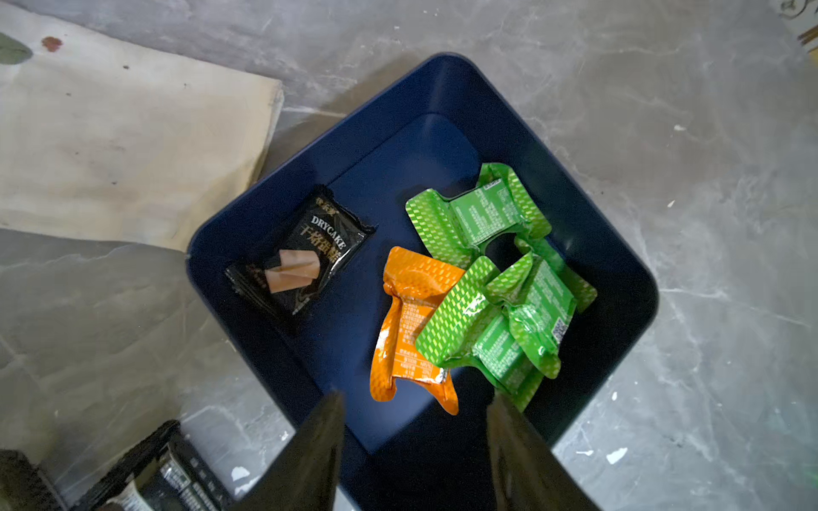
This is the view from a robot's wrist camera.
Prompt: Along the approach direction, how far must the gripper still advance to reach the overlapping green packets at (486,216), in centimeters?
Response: For the fingertips to be even with the overlapping green packets at (486,216), the arm must advance 11.7 centimeters.

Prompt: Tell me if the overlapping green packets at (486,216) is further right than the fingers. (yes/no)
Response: yes

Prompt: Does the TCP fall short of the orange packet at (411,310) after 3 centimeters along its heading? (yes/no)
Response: yes

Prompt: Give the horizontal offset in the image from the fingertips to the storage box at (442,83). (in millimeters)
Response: To be in line with the storage box at (442,83), the fingertips should slide 21 millimeters right.

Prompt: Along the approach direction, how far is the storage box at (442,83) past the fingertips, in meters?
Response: Only counting the approach direction, the storage box at (442,83) is forward of the fingertip plane by 0.152 meters.

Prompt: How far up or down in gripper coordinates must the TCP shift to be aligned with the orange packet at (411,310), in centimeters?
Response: The gripper's vertical error to the orange packet at (411,310), expressed in its own frame, is 2.4 centimeters down.

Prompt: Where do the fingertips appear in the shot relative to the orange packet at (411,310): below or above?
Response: The fingertips appear below the orange packet at (411,310) in the shot.

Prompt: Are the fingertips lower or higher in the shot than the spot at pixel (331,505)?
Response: In the shot, the fingertips appear higher than the spot at pixel (331,505).

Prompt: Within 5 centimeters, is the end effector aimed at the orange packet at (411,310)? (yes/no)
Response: yes

